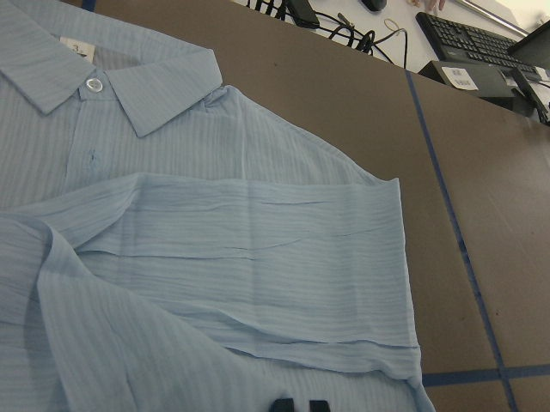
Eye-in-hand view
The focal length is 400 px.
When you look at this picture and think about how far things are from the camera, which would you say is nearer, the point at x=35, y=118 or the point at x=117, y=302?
Should be the point at x=117, y=302.
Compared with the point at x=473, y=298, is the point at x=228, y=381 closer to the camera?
Yes
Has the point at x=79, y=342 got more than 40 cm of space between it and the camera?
No
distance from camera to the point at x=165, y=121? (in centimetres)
Estimated at 32.4 cm.
